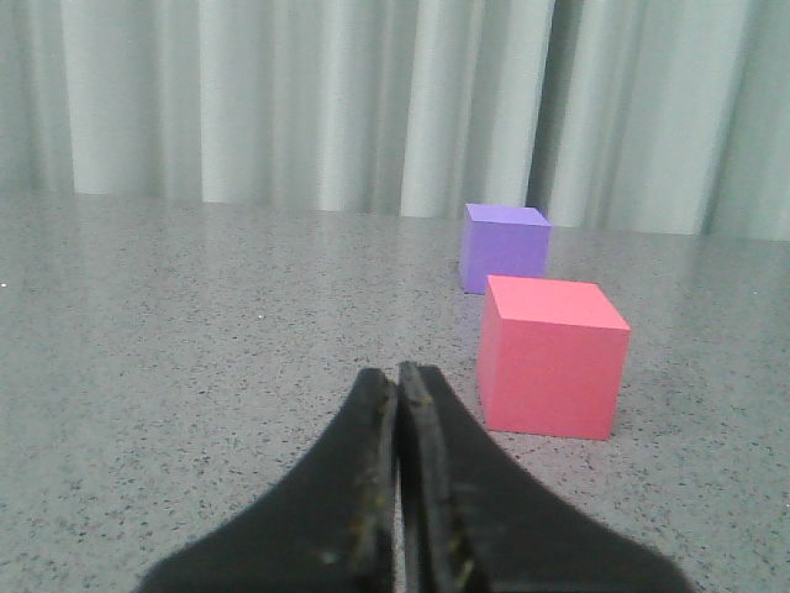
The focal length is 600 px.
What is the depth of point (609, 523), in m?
0.254
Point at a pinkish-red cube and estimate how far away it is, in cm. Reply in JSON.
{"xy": [552, 334], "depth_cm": 28.1}
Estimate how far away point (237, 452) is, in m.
0.269
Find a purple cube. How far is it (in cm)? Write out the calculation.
Position in the image: (506, 237)
Edge pixels: (462, 247), (547, 253)
Apparent size = √((547 − 462)² + (253 − 247)²) = 85 px
True size ≈ 6.6 cm
Depth = focal length × true size ÷ apparent size = 600 × 6.6 ÷ 85 = 46.6 cm
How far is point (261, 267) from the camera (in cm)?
50.4
